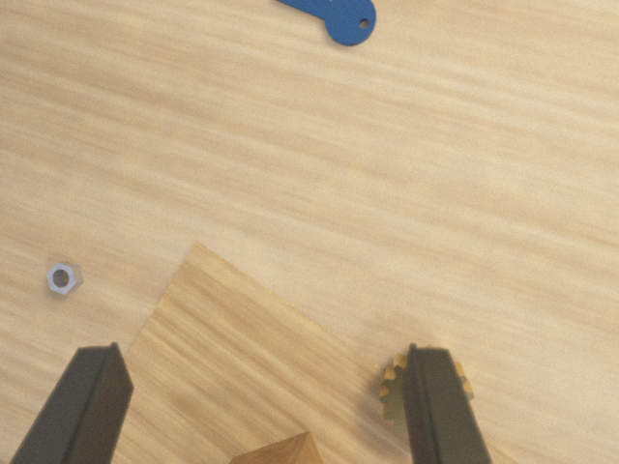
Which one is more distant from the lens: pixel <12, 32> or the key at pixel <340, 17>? pixel <12, 32>
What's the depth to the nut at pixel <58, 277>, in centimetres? 23.3 cm
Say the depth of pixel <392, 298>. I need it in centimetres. 20.8 cm
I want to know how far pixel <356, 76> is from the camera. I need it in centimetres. 20.7 cm
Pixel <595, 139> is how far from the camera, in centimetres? 19.2 cm
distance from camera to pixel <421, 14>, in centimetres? 20.1 cm
